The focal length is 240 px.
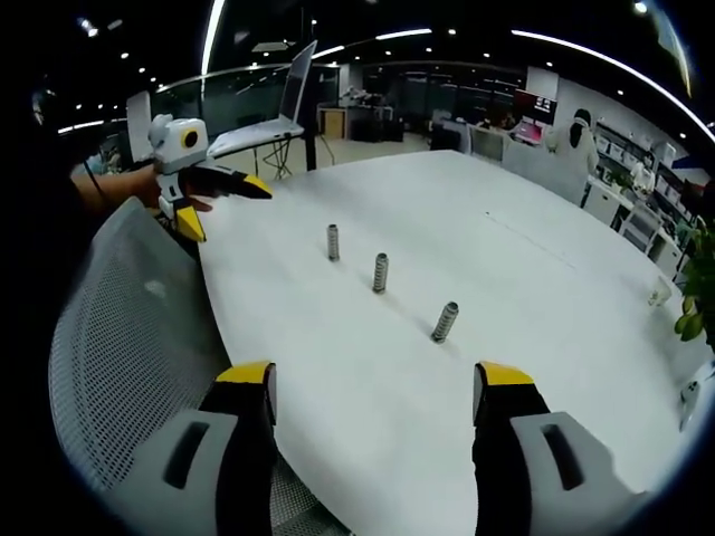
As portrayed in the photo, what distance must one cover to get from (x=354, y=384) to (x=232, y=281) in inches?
9.14

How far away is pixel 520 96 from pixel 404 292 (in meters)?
5.020

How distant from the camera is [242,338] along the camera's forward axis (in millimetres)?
242

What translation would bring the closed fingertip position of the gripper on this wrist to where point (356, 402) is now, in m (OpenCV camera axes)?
(-0.013, 0.066, 0.071)

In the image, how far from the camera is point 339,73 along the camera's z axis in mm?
4268

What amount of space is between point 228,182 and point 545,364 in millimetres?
477

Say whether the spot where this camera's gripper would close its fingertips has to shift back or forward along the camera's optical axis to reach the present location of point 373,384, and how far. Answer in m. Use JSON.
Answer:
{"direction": "forward", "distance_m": 0.086}

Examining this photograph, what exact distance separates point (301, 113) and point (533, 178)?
1068 millimetres

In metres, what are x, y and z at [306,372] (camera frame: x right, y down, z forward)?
(-0.060, 0.108, 0.219)

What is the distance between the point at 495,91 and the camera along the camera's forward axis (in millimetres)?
3186

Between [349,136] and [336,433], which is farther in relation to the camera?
[349,136]

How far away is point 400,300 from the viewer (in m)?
0.300

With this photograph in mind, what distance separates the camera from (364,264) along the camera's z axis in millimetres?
355

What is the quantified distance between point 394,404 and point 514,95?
5.181 meters

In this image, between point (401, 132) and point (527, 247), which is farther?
point (401, 132)

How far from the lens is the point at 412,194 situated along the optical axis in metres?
0.575

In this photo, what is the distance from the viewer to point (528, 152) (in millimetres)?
877

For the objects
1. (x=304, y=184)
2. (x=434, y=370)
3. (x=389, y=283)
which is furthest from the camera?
(x=304, y=184)

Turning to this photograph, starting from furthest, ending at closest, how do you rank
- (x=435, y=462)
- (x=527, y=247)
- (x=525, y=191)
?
(x=525, y=191) → (x=527, y=247) → (x=435, y=462)

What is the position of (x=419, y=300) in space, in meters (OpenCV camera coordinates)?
(0.069, 0.045, 0.300)

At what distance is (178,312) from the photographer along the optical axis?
0.233 m

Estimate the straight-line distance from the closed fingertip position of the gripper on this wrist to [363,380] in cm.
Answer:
10.3

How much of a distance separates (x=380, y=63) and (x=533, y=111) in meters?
3.625

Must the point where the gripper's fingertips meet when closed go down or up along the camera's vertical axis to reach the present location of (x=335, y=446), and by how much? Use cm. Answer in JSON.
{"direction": "down", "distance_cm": 9.5}

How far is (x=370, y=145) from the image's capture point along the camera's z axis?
175.53 inches

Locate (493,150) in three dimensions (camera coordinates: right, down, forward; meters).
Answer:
(1.260, -1.155, 1.908)
